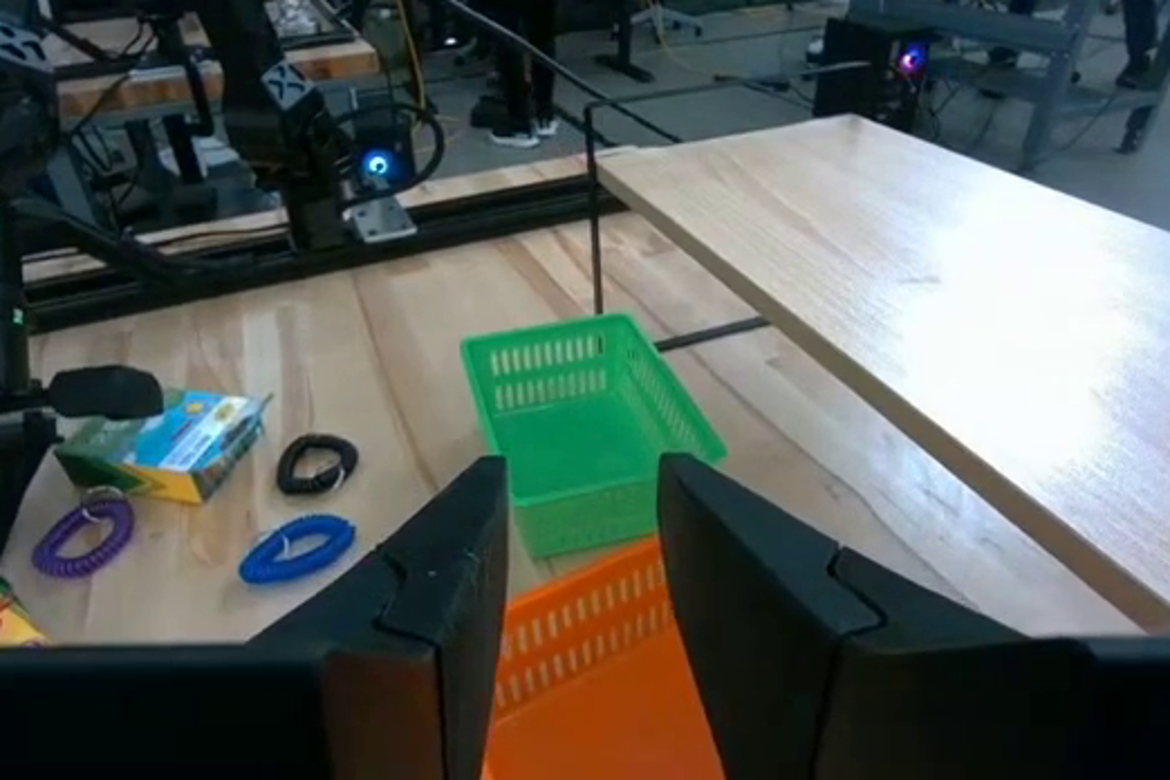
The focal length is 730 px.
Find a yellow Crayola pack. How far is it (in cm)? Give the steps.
Position in the image: (164, 456)
Opposite edges: (77, 431), (242, 453)
Span in pixels = sqrt((242 - 77)^2 + (453 - 431)^2) = 166 px
True span ≈ 10.7 cm
Depth = focal length * true span / span in pixels = 730 * 10.7 / 166 = 47.1 cm
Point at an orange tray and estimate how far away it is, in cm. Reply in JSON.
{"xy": [599, 716], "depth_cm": 30.7}
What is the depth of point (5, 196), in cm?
40.4
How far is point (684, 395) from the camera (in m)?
0.394
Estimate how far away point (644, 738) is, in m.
0.298
